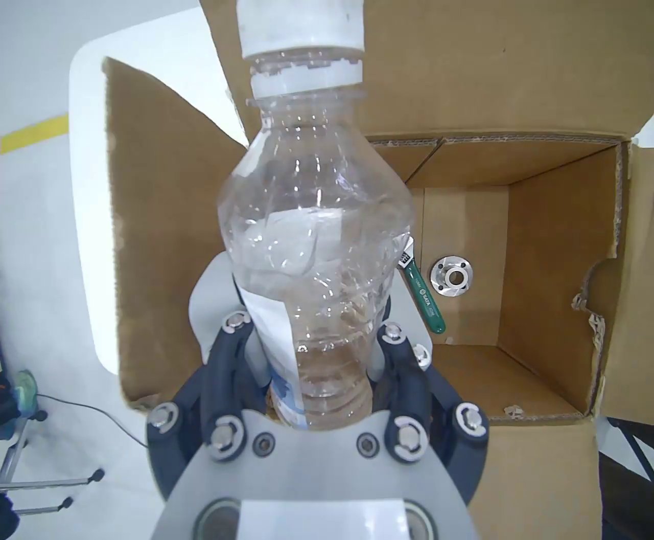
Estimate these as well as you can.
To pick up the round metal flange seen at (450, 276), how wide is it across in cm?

5.4

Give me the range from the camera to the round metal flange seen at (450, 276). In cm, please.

31.0

